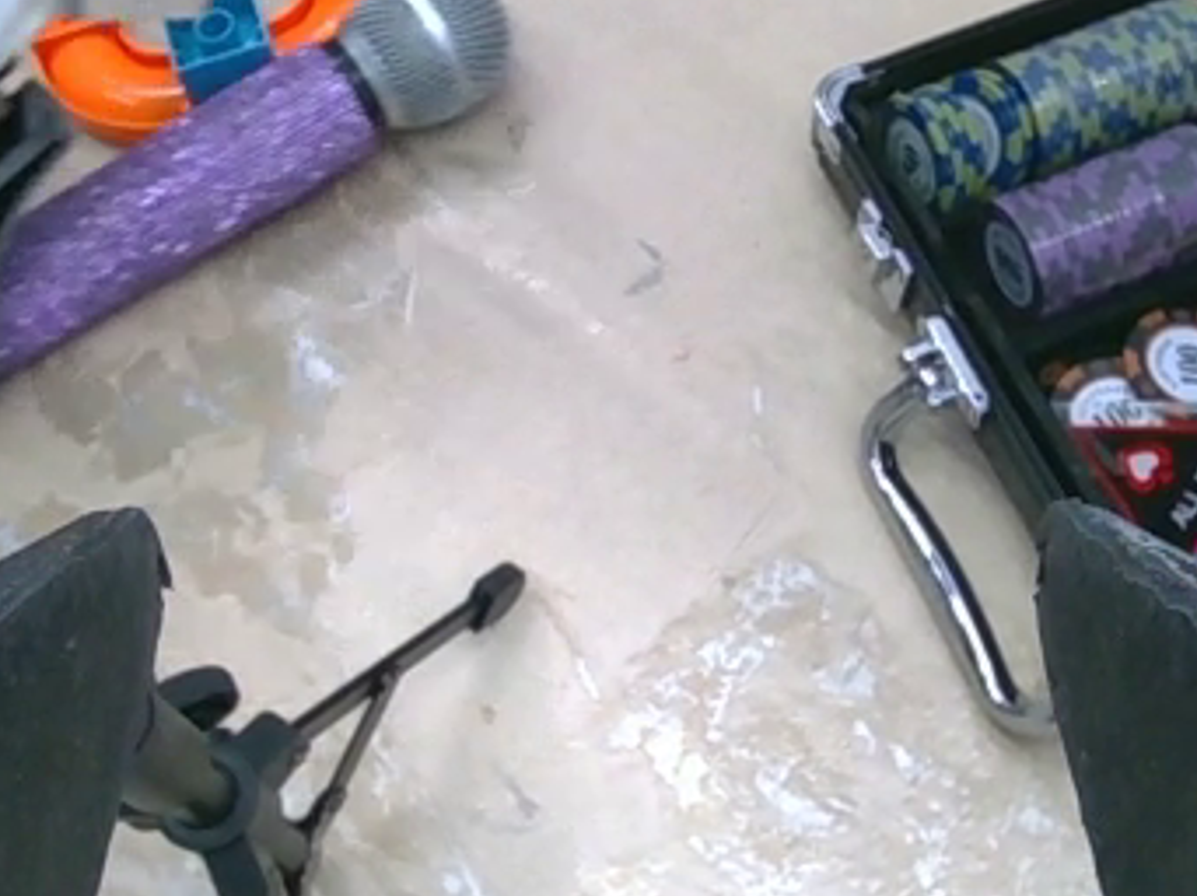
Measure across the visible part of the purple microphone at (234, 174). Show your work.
True span ~ 4.2 cm
Edges: (196, 107), (262, 222)
Span in the image = sqrt((262 - 196)**2 + (222 - 107)**2) = 133 px
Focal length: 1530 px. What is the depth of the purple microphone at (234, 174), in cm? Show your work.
Distance from the camera = focal length * true span / span in the image = 1530 * 4.2 / 133 = 48.3 cm
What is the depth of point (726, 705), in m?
0.42
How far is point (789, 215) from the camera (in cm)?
49.4
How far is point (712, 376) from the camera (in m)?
0.47
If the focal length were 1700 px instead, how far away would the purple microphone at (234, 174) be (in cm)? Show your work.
Distance from the camera = focal length * true span / span in the image = 1700 * 4.2 / 133 = 53.7 cm
